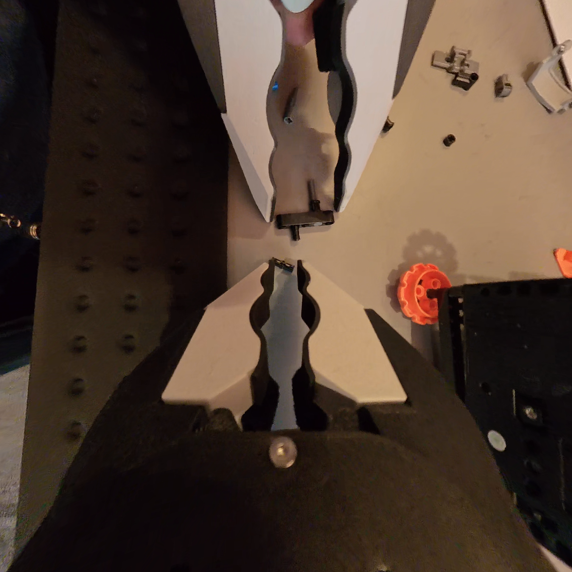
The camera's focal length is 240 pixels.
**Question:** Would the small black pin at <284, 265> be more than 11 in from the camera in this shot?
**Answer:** no

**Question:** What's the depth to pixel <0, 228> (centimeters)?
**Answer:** Approximately 13.8 cm.

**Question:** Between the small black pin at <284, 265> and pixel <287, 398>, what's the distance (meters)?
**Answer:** The distance is about 0.086 m.

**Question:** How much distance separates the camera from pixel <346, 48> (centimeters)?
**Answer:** Depth: 10.1 cm.

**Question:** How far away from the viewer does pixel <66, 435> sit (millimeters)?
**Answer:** Pixel <66, 435> sits about 120 mm away.

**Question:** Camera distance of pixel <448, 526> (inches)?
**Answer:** Maybe 1.6 in.

